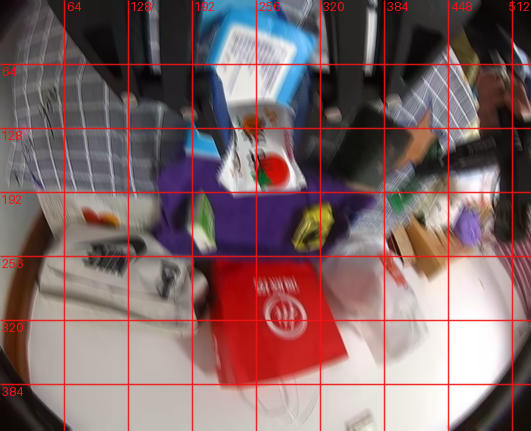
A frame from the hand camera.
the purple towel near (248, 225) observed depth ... 15 in
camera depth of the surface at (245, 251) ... 15 in
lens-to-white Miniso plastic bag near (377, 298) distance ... 13 in
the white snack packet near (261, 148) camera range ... 5 in
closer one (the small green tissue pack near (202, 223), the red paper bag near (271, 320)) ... the small green tissue pack
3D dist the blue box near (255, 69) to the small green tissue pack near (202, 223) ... 8 in
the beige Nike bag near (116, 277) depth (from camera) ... 10 in
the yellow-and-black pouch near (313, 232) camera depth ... 16 in
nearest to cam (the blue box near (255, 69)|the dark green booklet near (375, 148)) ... the blue box
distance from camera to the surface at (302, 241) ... 16 in
